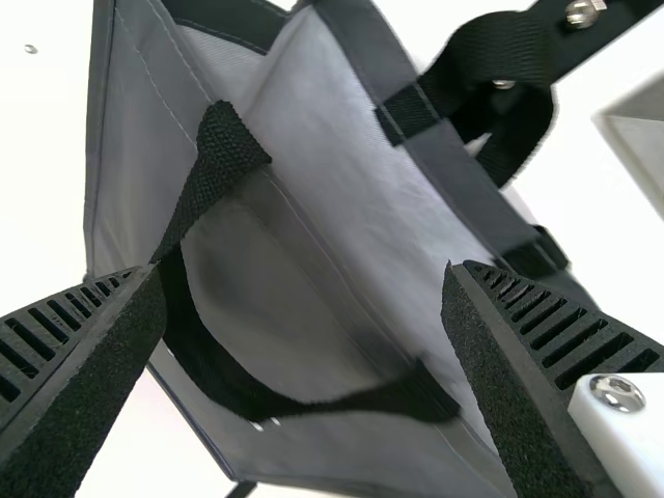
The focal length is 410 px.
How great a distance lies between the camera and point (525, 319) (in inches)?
3.38

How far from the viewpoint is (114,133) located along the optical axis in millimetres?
218

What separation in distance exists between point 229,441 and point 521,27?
1.354 ft

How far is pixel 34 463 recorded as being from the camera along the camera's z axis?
0.061 m

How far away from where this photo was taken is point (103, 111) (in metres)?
0.216

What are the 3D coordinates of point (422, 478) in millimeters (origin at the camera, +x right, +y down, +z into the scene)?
(48, 123, 216)

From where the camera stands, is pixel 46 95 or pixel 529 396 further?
pixel 46 95

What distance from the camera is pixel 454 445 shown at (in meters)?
0.174

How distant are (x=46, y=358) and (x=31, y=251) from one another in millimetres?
455

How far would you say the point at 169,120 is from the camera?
0.562 feet

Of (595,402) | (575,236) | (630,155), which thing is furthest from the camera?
(575,236)

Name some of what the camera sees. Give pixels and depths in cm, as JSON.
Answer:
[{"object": "black handle", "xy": [208, 182], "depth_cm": 15.1}]

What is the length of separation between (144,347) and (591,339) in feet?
0.331

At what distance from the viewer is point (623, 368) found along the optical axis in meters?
0.070

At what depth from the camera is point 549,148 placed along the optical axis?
355 mm

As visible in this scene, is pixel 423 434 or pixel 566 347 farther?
pixel 423 434

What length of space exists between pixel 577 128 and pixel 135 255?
355mm

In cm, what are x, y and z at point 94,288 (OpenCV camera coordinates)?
(-5.7, 1.0, 9.7)
